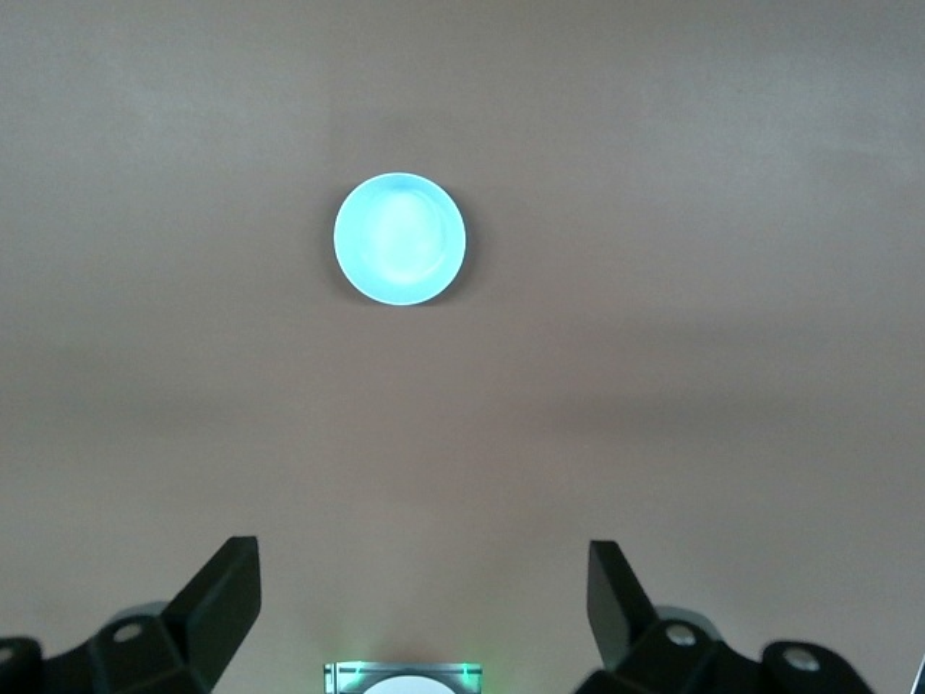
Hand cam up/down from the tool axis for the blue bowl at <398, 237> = up
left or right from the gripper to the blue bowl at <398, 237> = left
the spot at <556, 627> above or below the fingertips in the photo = below
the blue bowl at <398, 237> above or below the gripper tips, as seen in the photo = above
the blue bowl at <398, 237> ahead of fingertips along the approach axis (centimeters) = 41
